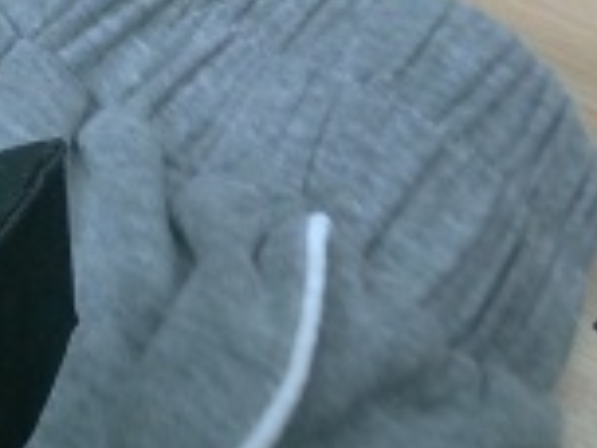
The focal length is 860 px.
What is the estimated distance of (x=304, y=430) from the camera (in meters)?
0.103

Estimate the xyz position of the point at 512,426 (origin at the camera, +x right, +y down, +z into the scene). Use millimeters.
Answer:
(26, 25, 109)

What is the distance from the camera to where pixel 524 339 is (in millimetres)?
129

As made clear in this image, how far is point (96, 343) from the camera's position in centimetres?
11.2

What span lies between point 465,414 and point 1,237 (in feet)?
0.204

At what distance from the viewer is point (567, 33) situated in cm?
17.4

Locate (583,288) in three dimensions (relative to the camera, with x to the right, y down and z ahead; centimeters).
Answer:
(4.7, 1.0, 14.6)

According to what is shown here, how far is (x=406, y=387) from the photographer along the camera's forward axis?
0.109 metres

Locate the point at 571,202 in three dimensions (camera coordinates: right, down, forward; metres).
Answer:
(0.043, -0.004, 0.138)

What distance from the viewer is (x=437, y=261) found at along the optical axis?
0.412 feet

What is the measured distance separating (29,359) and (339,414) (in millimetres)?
39

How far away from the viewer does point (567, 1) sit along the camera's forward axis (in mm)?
177

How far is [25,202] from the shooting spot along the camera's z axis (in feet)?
0.255

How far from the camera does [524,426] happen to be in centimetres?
11.0
